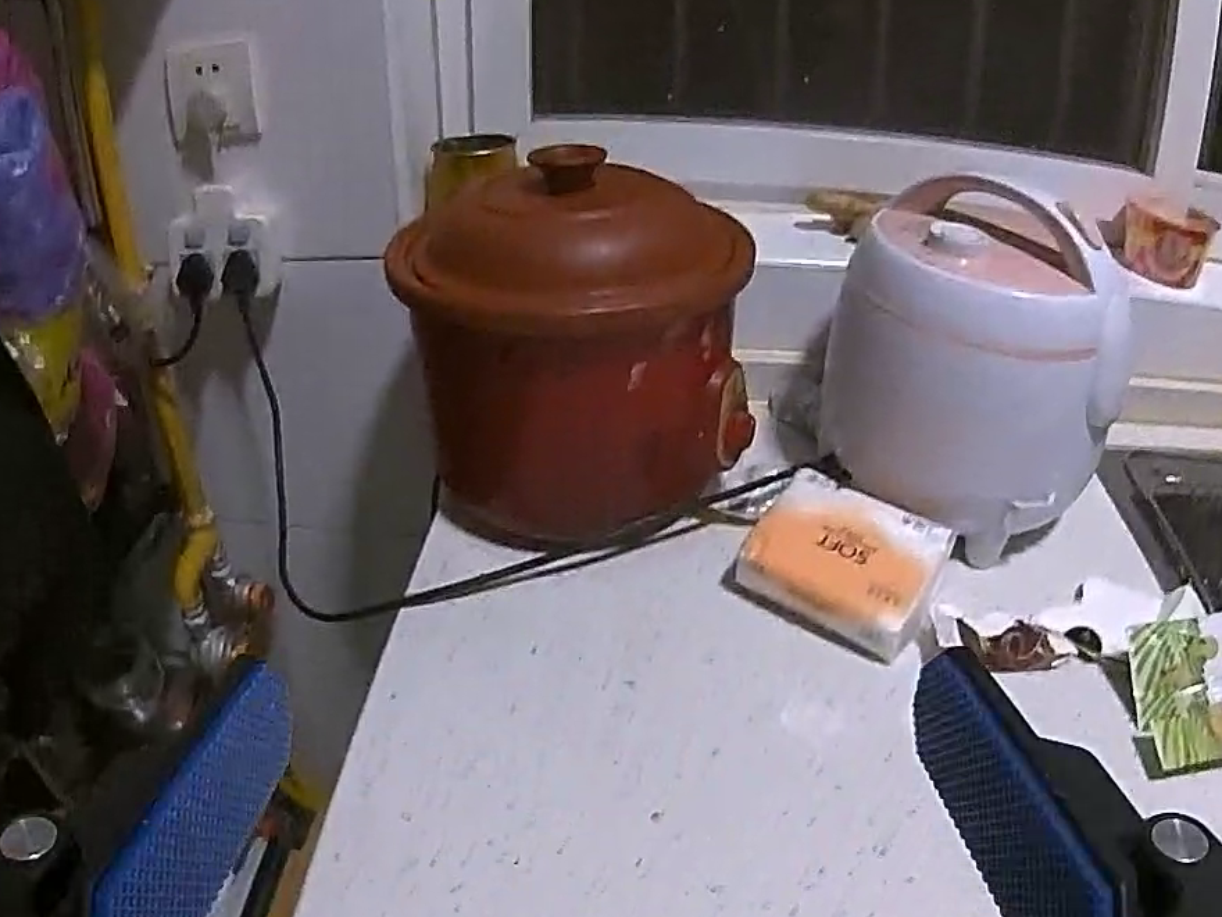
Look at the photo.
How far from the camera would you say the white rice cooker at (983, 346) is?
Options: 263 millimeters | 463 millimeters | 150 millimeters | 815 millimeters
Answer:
463 millimeters
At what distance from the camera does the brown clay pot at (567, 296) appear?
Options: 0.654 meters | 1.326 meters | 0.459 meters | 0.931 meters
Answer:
0.459 meters
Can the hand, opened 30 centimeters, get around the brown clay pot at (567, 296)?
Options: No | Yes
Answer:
Yes
